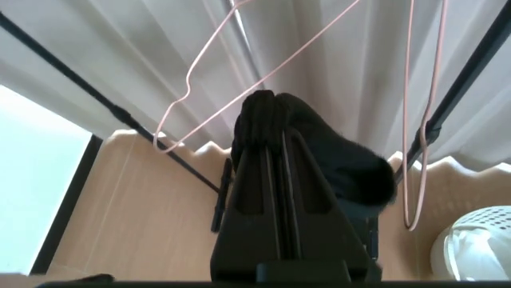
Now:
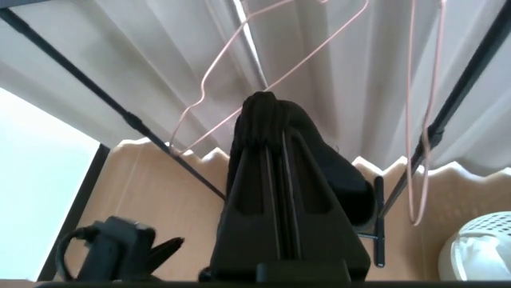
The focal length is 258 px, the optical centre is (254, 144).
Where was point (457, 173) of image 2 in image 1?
[451, 167]
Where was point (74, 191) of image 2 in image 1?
[66, 183]
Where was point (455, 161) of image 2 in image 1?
[450, 155]
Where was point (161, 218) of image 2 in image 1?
[155, 214]
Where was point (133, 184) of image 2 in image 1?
[127, 175]
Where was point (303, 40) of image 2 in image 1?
[298, 29]
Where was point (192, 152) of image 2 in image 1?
[183, 145]
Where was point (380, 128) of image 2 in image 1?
[376, 121]
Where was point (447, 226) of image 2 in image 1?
[440, 218]
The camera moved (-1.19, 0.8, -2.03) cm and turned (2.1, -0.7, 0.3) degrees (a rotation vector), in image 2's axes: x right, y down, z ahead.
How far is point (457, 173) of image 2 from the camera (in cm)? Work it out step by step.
In image 1: (451, 167)
Lens distortion: small
Without the rotation = (451, 167) rotated by (-2.1, 0.7, -0.3) degrees = (457, 176)
Parallax in y = 176 − 173 = 3 px, too small to triangulate
Estimated depth ≈ 118.5 cm
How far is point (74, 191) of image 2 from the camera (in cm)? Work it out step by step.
In image 1: (66, 183)
Lens distortion: small
Without the rotation = (66, 183) rotated by (-2.1, 0.7, -0.3) degrees = (70, 193)
Parallax in x = 70 − 74 = -4 px, too small to triangulate
Estimated depth ≈ 165.0 cm
